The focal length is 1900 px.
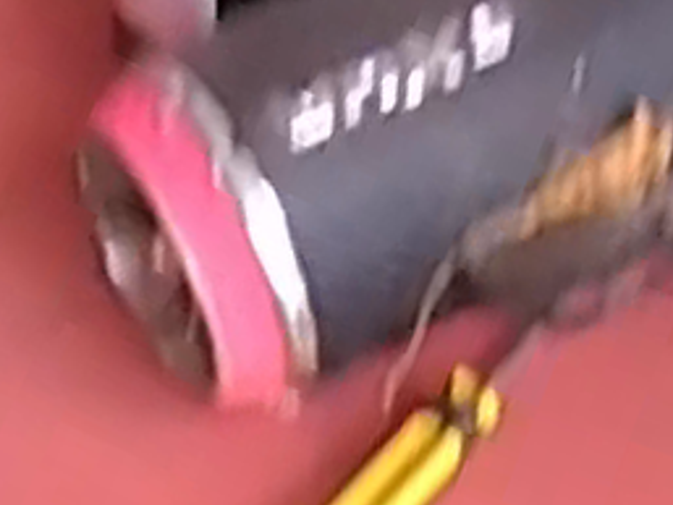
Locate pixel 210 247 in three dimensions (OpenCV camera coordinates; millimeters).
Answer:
(-28, -1, 426)

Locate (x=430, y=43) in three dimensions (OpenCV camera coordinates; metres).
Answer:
(0.021, -0.046, 0.419)

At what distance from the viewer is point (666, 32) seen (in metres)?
0.441

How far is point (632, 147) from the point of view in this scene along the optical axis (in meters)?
0.427

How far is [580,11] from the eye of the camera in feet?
1.439

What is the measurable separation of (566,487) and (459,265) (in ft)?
0.191

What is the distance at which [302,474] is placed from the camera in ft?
1.442

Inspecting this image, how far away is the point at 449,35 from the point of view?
420mm

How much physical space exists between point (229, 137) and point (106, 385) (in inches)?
3.40

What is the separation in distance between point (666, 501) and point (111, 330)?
143 millimetres

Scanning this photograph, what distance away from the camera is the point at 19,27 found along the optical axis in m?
0.548

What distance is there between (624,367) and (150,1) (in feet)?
0.484

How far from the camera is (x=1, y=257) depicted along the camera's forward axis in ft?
1.638

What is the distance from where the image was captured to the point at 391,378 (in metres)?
0.444

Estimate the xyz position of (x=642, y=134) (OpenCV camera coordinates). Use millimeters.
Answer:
(69, -27, 427)

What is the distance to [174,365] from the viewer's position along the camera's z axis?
0.462 metres
